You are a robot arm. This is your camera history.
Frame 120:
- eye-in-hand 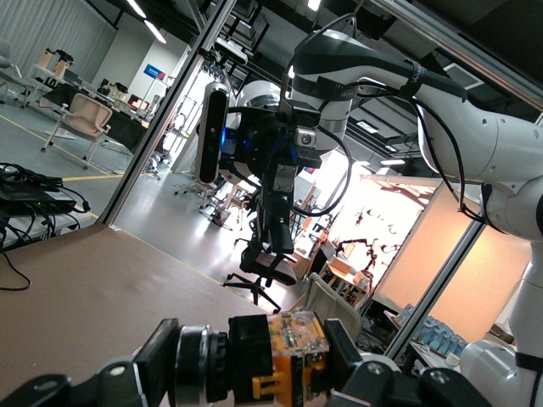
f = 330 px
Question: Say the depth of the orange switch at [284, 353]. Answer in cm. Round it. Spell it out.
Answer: twelve centimetres

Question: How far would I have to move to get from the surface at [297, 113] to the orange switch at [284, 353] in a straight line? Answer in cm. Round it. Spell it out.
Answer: thirty centimetres

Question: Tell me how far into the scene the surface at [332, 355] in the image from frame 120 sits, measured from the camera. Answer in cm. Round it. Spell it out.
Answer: twelve centimetres

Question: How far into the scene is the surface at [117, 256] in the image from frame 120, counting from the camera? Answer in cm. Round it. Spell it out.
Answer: one hundred two centimetres

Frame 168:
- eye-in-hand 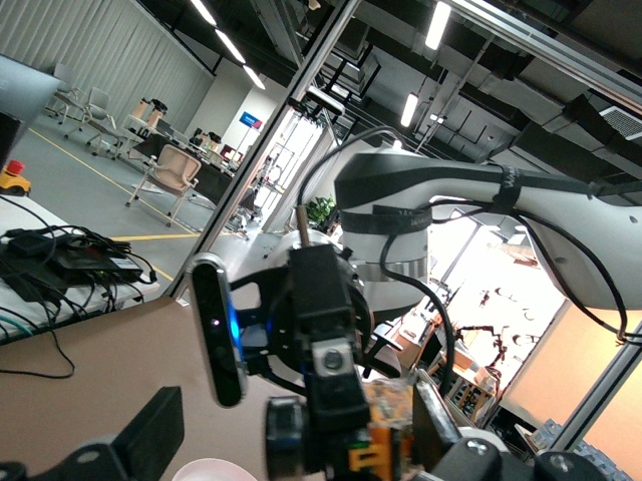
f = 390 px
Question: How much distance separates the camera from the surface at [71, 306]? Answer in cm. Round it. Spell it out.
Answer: eighty-six centimetres

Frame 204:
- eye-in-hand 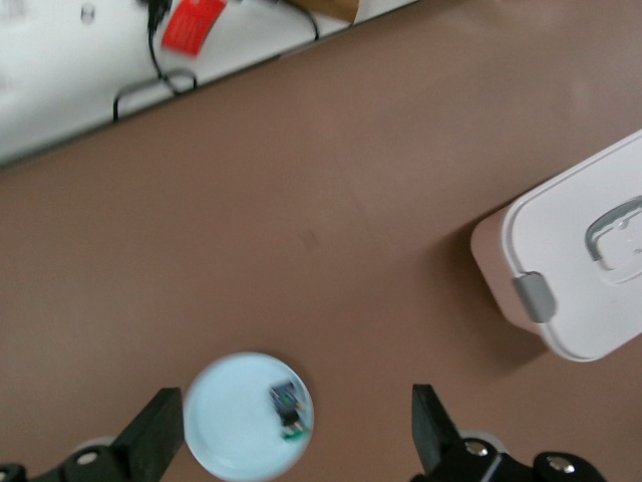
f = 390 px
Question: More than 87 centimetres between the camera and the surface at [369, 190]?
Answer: no

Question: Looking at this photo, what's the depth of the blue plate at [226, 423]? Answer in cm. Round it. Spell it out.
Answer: fifty-eight centimetres

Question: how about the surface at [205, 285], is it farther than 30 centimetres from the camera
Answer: yes

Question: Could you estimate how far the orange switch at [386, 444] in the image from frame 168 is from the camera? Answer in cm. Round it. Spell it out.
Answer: eighteen centimetres

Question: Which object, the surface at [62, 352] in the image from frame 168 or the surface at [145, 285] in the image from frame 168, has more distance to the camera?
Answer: the surface at [145, 285] in the image from frame 168

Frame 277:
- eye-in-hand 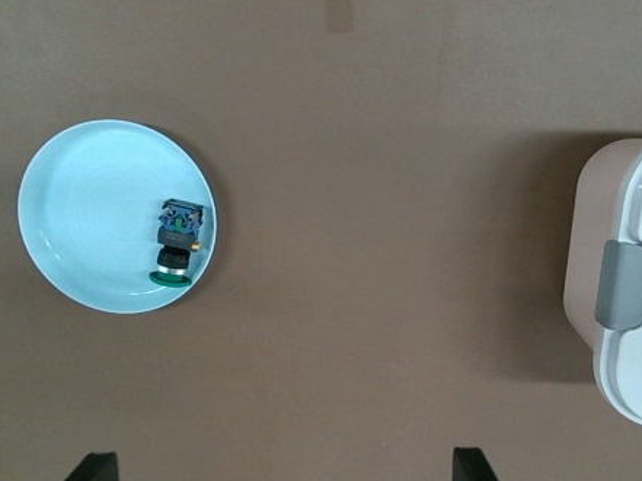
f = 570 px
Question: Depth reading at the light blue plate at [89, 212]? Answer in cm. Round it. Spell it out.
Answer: fifty-four centimetres

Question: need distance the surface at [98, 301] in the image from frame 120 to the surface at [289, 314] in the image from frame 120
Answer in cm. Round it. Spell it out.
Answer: seventy-seven centimetres

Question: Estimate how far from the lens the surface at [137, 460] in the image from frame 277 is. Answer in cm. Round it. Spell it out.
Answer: sixty-one centimetres

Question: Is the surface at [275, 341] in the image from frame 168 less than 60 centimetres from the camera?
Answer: yes

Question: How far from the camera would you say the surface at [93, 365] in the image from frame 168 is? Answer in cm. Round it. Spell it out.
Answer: seventy-five centimetres

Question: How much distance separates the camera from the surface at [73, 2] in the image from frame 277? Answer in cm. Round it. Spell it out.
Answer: fifty centimetres

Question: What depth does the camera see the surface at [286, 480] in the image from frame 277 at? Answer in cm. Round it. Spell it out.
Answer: sixty-one centimetres

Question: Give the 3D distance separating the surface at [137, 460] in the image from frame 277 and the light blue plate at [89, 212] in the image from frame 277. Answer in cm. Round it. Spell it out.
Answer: twenty-seven centimetres

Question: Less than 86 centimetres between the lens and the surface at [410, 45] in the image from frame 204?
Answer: yes

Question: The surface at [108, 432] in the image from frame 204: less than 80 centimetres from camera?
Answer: yes

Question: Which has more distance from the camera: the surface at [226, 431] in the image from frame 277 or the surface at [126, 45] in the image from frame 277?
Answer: the surface at [226, 431] in the image from frame 277

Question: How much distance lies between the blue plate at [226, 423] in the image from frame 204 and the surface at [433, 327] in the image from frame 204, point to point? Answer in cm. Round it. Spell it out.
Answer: thirty-six centimetres

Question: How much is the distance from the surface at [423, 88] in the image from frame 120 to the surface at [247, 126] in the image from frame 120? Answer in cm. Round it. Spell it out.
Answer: twenty-four centimetres

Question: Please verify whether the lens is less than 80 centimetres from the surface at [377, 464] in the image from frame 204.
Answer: yes

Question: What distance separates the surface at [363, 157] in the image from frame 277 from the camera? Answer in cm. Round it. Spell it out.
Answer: fifty-three centimetres

